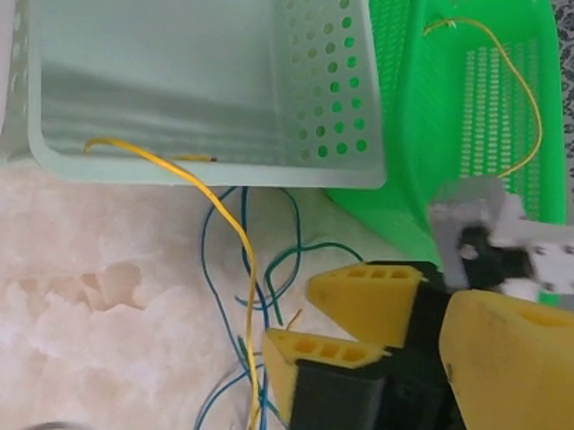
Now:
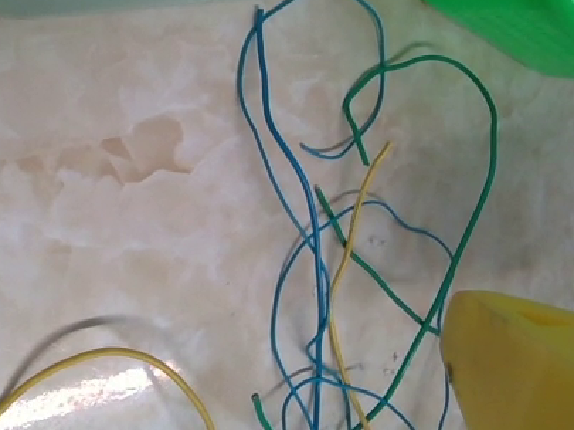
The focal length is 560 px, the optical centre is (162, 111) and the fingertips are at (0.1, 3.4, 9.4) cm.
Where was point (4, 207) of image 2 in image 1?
[4, 316]
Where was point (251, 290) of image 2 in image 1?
[180, 418]
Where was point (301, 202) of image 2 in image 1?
[228, 347]
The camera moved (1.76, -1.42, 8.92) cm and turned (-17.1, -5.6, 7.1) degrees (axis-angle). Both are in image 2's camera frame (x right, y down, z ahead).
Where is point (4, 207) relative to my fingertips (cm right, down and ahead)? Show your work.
In image 1: (4, 316)
Lens distortion: small
Corrected for the turn = (4, 316) rotated by (17.1, 5.6, -7.1) degrees = (84, 151)
Disparity in x = 84 - 4 = 80 px
Pixels from centre = 84 - 162 = -78 px
Depth = (focal length × move right - pixels from centre × move ahead) / disparity = (560 × 1.76 - (-78) × 8.92) / 80 = (985.6 - (-695.76)) / 80 = 1681.36 / 80 = 21.0 cm
Right of the camera = (x - centre x) × depth / focal length = (4 - 162) × 21.0 / 560 = -5.9 cm
Down from the camera = (y - centre y) × depth / focal length = (207 - 111) × 21.0 / 560 = 3.6 cm
Offset = (right, down, depth) - fingertips = (-5.9, 3.6, 21.0) - (0.1, 3.4, 9.4) = (-6.0, 0.2, 11.6) cm
Is that point where the fingertips would close? no
